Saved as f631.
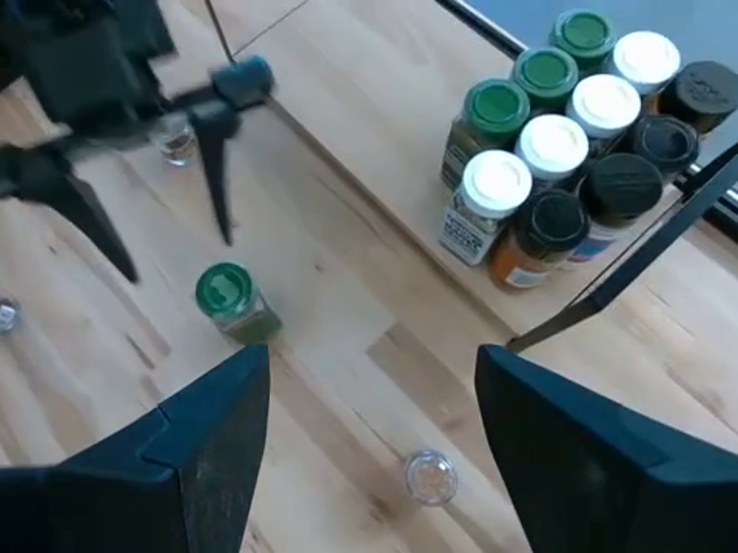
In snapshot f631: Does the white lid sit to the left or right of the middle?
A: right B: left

A: right

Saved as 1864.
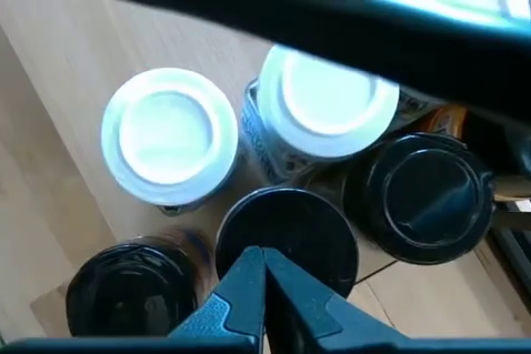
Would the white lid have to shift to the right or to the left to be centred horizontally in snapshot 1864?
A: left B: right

B: right

